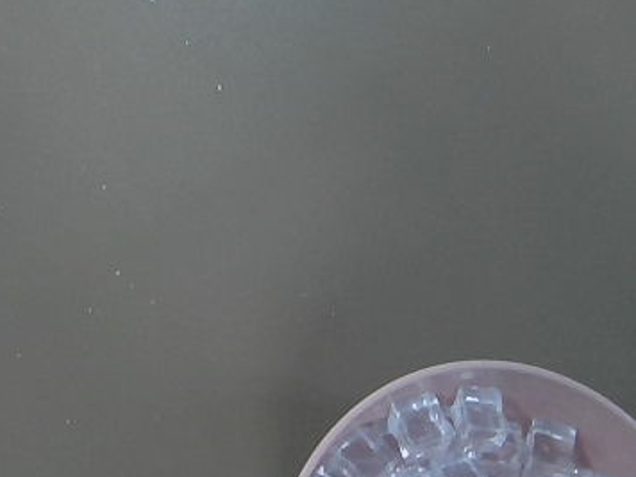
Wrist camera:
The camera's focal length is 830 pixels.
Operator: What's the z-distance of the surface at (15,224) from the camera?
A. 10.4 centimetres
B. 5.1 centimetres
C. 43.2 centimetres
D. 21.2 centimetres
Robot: C
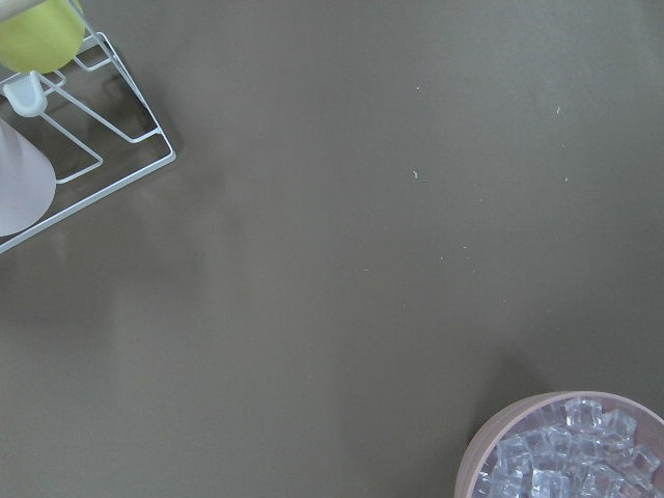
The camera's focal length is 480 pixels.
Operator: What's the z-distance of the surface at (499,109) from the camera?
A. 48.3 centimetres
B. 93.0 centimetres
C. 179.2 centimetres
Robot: A
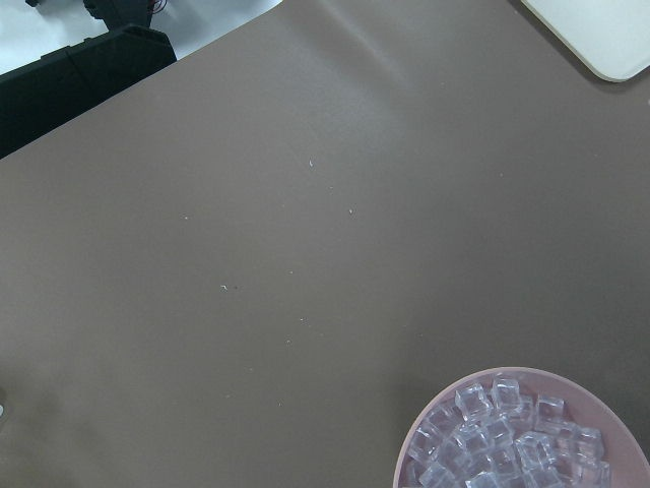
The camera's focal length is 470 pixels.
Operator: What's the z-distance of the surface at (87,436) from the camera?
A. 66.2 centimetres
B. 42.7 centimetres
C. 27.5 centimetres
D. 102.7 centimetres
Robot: B
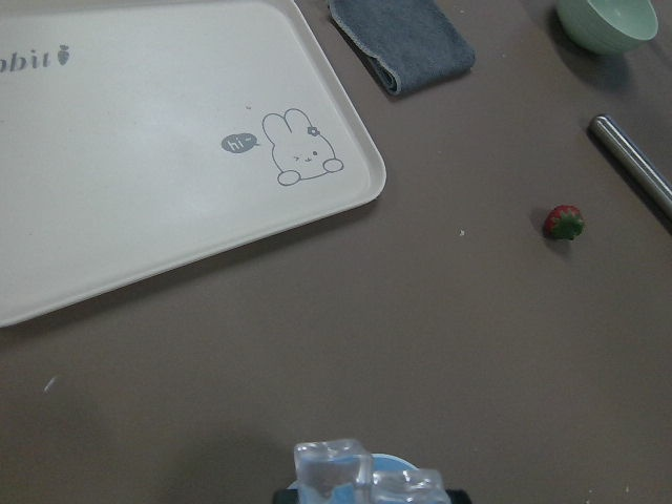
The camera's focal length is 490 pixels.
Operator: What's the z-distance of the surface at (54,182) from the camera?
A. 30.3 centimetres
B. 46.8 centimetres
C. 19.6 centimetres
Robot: A
